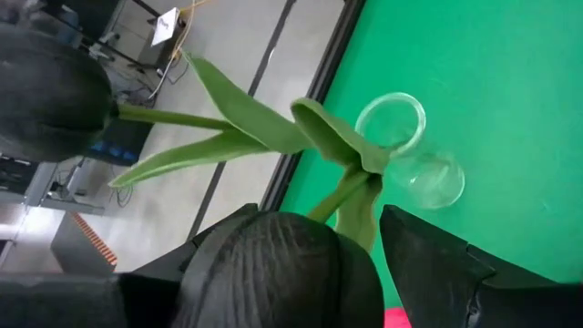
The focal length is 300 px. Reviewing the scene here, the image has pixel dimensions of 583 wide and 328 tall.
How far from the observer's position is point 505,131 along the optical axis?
273 millimetres

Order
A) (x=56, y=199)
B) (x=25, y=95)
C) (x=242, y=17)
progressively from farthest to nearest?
(x=56, y=199) → (x=242, y=17) → (x=25, y=95)

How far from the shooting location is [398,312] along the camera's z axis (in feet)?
0.852

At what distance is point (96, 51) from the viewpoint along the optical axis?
272.7 centimetres

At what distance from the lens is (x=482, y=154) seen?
278mm

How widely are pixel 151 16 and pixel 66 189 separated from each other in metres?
1.888

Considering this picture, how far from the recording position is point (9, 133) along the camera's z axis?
0.247 feet

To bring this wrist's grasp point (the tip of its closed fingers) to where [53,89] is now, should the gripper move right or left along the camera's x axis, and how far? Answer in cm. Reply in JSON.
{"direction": "left", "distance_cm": 7.2}

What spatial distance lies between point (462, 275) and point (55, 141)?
107 mm

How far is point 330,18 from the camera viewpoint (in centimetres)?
165.5

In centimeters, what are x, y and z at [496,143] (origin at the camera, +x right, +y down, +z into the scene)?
(19.0, -2.2, 27.4)

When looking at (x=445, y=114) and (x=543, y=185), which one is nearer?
(x=543, y=185)

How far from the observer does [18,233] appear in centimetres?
375.4

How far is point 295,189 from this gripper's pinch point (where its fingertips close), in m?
0.286

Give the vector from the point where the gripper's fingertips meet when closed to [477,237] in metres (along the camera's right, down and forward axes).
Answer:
(0.154, 0.044, 0.152)

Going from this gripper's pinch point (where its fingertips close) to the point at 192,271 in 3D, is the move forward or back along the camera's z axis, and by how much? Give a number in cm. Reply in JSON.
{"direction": "back", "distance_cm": 5.1}

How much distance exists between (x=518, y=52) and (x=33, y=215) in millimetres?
4846

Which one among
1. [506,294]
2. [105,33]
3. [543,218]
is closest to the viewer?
[506,294]

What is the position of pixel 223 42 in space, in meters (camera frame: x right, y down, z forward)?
(-0.543, -0.958, 2.259)

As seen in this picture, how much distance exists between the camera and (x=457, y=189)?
0.280m

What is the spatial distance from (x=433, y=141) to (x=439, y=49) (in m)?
0.113

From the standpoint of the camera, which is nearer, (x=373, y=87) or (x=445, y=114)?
(x=445, y=114)

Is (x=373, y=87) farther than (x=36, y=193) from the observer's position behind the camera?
No

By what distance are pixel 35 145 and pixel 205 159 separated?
0.053 meters

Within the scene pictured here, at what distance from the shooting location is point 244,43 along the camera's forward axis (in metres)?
2.097

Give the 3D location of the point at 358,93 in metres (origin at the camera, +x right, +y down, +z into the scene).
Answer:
(0.083, -0.095, 0.383)

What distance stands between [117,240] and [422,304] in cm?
269.3
